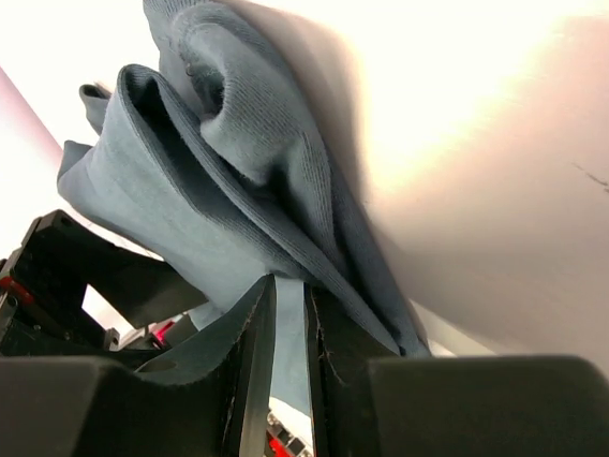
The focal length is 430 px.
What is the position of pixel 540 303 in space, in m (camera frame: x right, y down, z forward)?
(0.056, 0.018, 0.100)

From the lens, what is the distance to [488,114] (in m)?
0.072

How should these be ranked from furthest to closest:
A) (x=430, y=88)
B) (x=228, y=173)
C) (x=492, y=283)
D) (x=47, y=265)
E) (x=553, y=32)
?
(x=47, y=265) > (x=228, y=173) > (x=492, y=283) > (x=430, y=88) > (x=553, y=32)

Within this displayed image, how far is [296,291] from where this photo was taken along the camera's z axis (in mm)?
158

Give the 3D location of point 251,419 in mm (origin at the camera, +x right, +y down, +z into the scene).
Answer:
(-10, 37, 82)

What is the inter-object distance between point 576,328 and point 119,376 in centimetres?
10.0

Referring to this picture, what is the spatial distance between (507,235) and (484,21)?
0.043 m

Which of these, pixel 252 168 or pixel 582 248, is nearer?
pixel 582 248

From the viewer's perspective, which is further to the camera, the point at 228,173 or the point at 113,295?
the point at 113,295

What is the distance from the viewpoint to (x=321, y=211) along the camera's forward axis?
12.8 cm

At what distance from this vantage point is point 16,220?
695mm

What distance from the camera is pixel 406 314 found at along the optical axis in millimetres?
147

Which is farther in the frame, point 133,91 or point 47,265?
point 47,265

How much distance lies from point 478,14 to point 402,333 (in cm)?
11.2

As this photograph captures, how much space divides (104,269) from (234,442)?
24.4 centimetres

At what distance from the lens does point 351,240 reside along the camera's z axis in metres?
0.133

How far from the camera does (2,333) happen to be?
0.207m

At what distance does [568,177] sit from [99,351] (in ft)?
0.882

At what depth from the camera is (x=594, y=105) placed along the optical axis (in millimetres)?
59

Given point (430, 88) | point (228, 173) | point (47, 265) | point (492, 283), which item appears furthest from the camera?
point (47, 265)

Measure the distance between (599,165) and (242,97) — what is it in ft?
0.264

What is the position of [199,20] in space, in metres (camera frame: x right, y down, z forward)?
(-0.028, -0.056, 0.114)

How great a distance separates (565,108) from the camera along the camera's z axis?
0.062 metres
